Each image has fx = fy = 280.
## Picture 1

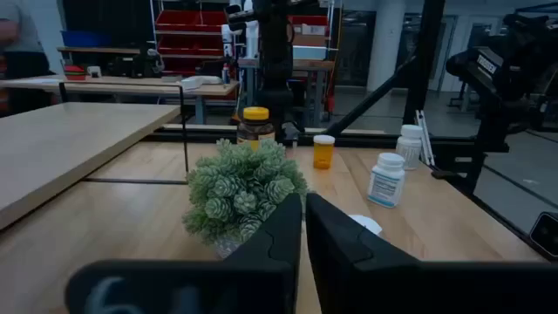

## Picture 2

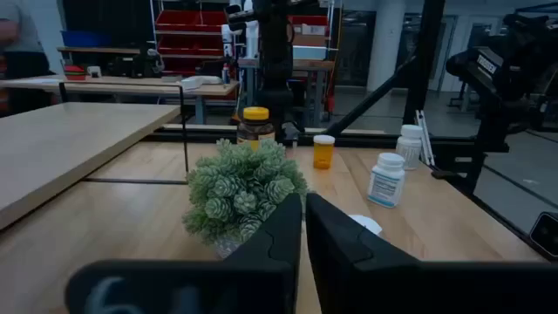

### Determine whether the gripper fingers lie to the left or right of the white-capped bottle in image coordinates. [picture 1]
Left.

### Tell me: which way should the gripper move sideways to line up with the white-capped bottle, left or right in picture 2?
Right.

